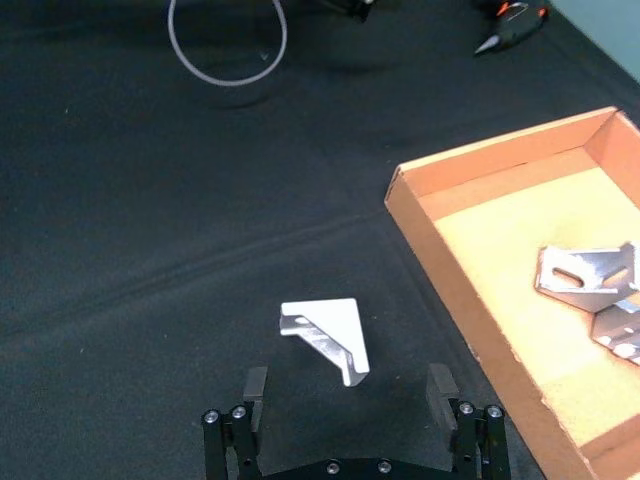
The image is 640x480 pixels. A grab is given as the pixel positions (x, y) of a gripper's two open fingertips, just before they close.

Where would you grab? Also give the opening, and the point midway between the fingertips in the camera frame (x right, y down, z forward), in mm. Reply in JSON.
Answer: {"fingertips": [[271, 303], [383, 380]], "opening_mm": 76, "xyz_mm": [4, 56, 222]}

